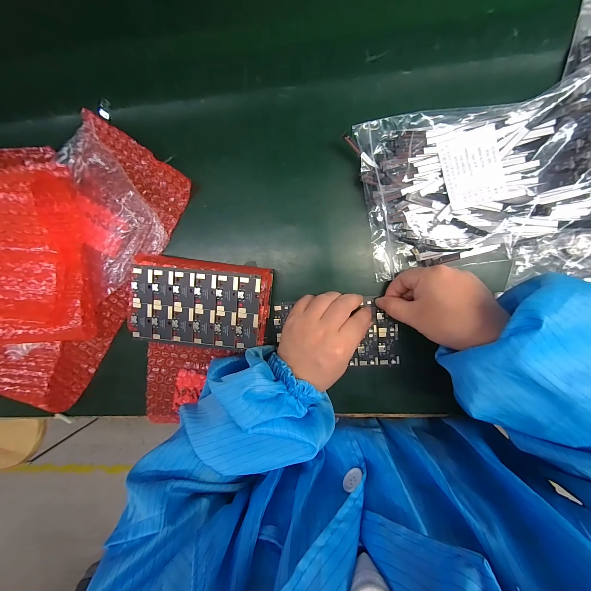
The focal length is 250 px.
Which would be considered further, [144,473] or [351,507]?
[144,473]

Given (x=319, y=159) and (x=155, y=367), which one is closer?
(x=319, y=159)

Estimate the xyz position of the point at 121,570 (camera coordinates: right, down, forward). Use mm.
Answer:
(-113, 179, 164)

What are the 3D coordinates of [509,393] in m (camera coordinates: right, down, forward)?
(0.142, 0.065, 0.167)

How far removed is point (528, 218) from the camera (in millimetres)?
235

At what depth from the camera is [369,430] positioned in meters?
0.244

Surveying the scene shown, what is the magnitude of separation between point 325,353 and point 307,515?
117 mm

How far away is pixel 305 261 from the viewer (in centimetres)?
27.8

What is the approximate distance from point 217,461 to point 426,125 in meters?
0.358

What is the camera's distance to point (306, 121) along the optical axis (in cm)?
25.9

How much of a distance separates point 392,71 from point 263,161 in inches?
5.88

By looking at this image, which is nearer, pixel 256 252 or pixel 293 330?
pixel 293 330

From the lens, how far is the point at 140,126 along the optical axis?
267 mm

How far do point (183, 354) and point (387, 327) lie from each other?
0.773 ft

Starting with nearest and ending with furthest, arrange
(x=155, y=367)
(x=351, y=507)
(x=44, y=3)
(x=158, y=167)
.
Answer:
(x=351, y=507) → (x=158, y=167) → (x=155, y=367) → (x=44, y=3)

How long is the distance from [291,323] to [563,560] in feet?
0.700

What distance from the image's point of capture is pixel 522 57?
0.233 meters

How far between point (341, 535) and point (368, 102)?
35.3 centimetres

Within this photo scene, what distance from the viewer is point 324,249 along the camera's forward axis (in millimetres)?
275

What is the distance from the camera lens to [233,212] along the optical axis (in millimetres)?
280

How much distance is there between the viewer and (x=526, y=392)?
160 mm

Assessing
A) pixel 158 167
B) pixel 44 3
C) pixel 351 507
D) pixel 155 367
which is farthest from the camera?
pixel 44 3

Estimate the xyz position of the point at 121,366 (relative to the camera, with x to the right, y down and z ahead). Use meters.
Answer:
(-0.229, 0.094, 0.331)
